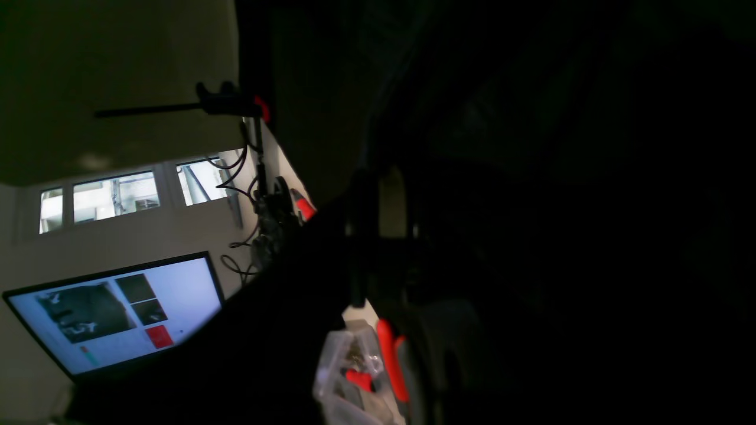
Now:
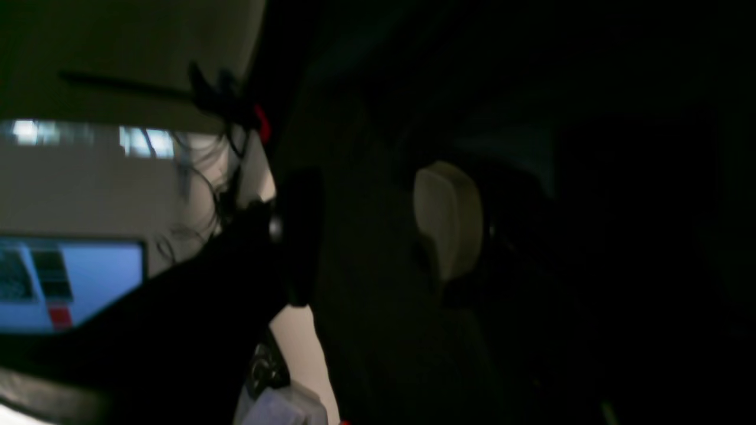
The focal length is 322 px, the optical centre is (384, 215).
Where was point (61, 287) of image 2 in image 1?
[152, 307]
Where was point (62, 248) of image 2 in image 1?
[143, 270]
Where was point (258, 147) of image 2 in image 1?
[267, 132]
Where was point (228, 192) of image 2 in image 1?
[259, 188]
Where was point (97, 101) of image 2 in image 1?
[131, 136]
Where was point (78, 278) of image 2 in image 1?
[160, 298]
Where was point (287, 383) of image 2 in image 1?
[337, 325]
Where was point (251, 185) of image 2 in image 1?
[273, 171]
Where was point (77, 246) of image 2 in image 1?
[152, 270]
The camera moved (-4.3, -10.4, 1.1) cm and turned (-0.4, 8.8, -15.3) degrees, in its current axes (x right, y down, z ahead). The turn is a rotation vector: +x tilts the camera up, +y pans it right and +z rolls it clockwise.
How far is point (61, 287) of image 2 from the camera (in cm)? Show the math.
Same point in image 1: (152, 307)
Lens distortion: small
Corrected for the turn = (152, 307) rotated by (0.4, -8.8, 15.3) degrees = (48, 237)
Parallax in y = 237 - 287 = -50 px
Pixels from centre = 237 - 215 = 22 px
Depth = (focal length * move down - pixels from centre * move ahead) / parallax = (322 * (-10.4) - 22 * 1.1) / (-50) = (-3348.8 - 24.2) / (-50) = -3373 / (-50) = 67.5 cm
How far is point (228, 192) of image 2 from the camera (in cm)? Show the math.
Same point in image 1: (259, 188)
Lens distortion: small
Corrected for the turn = (259, 188) rotated by (0.4, -8.8, 15.3) degrees = (212, 142)
Parallax in y = 142 - 192 = -50 px
Pixels from centre = 142 - 215 = -73 px
Depth = (focal length * move down - pixels from centre * move ahead) / parallax = (322 * (-10.4) - (-73) * 1.1) / (-50) = (-3348.8 - (-80.3)) / (-50) = -3268.5 / (-50) = 65.4 cm
